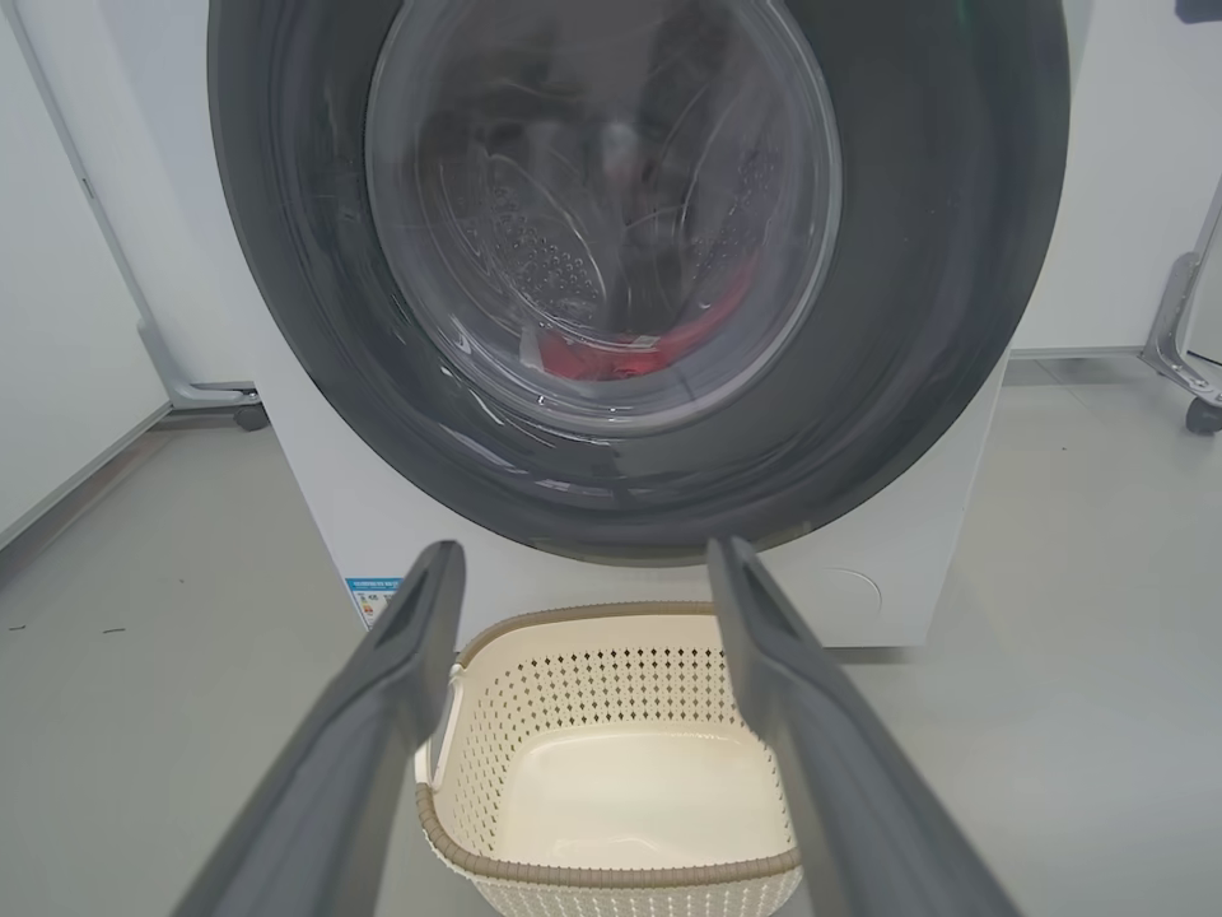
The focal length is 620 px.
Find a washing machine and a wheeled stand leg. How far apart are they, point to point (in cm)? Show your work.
Washing machine: pixel (624, 237), depth: about 48.0 cm
Wheeled stand leg: pixel (1162, 352), depth: about 99.7 cm
Difference across the image: about 94.3 cm
Depth difference = 99.7 - 48.0 = 51.7 cm
Straight-line distance = sqrt(difference across the image^2 + depth difference^2) = sqrt(94.3^2 + 51.7^2) = 107.5 cm
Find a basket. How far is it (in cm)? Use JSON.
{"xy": [602, 804], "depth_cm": 53.4}
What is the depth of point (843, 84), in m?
0.351
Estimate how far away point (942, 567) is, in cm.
54.8
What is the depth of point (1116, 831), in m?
0.477
